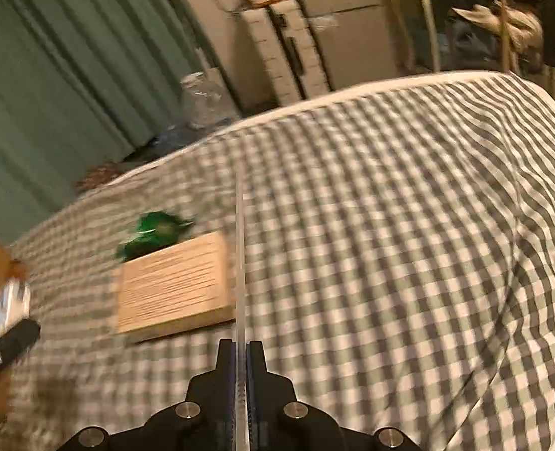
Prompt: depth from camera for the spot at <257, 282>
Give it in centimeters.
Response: 25.9 cm.

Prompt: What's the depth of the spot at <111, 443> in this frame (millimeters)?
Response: 55 mm.

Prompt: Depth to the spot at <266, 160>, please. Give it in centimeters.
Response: 34.8 cm.

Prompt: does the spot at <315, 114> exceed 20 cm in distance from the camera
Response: Yes.

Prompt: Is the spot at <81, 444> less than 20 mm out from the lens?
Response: No.

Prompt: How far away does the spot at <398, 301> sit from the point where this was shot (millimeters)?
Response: 213 mm.

